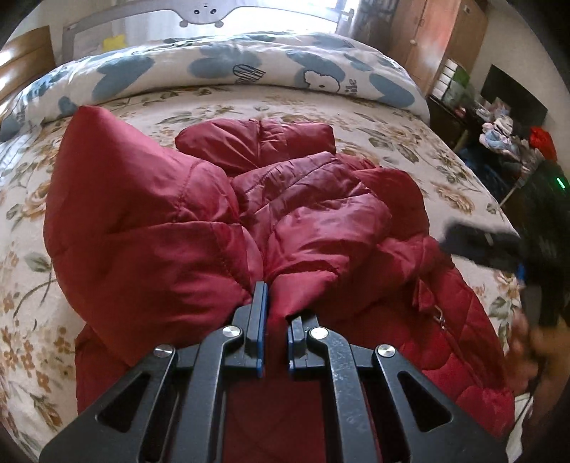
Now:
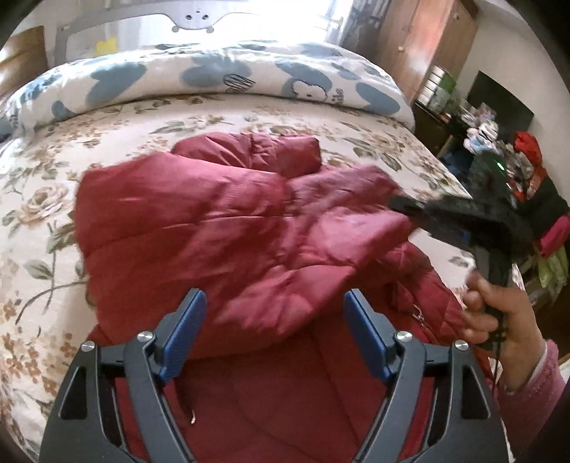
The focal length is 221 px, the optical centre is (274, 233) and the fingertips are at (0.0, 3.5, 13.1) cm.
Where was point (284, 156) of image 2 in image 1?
[295, 143]
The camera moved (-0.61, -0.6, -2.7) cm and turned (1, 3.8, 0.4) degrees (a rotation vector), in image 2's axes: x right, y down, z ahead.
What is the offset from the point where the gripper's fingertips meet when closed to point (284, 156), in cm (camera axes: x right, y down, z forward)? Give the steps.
Same point in image 1: (295, 143)
Lens distortion: small
Without the rotation = (295, 143) rotated by (-1, -3.8, -0.4) degrees = (280, 148)
Parallax in y = 148 − 156 = -8 px, too small to triangulate
Estimated depth ≈ 34.5 cm
Right of the camera ≈ 1.7 cm
Down from the camera ≈ -12.5 cm
Offset = (right, down, depth) − fingertips = (1.7, -12.5, 34.5) − (0.0, 3.5, 13.1) = (1.7, -16.0, 21.4) cm
Is that point where the fingertips would close? no
